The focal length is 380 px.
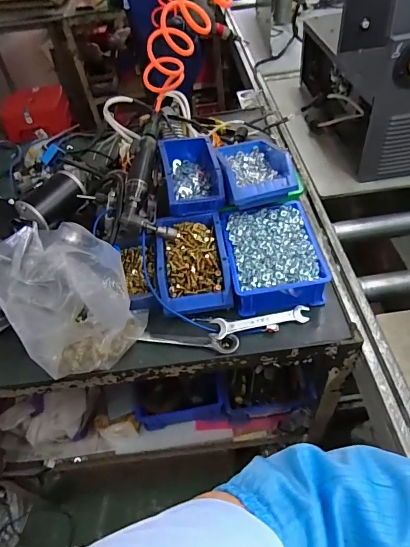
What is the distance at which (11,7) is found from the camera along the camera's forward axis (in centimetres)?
211.4

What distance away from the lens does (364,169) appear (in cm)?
80.7

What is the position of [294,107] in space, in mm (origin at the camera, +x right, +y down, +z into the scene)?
(260, -481, 1107)

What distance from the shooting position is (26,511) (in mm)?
1148

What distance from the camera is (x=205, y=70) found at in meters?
2.065

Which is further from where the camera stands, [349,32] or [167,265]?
[349,32]

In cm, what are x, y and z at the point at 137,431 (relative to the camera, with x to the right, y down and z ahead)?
(-16.1, 37.5, 90.6)

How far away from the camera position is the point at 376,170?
0.797 metres

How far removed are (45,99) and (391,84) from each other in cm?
174.5

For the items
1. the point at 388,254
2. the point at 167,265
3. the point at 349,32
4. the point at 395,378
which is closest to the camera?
the point at 395,378

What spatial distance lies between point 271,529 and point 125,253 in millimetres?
536

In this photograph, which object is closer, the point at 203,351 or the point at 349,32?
the point at 203,351

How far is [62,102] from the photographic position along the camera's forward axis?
1976 millimetres

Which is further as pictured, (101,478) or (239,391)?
(101,478)

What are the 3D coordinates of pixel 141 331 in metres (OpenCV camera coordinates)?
(-0.100, 0.091, 0.601)

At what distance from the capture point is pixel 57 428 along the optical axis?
2.809ft

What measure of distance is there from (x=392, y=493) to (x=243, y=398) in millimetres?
662

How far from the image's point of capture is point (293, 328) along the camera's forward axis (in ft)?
1.972

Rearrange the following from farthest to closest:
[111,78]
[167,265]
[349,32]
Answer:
[111,78] > [349,32] > [167,265]

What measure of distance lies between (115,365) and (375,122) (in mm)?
657

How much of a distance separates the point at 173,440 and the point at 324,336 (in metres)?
0.515

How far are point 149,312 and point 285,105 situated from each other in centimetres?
81.0

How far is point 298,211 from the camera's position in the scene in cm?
68.3
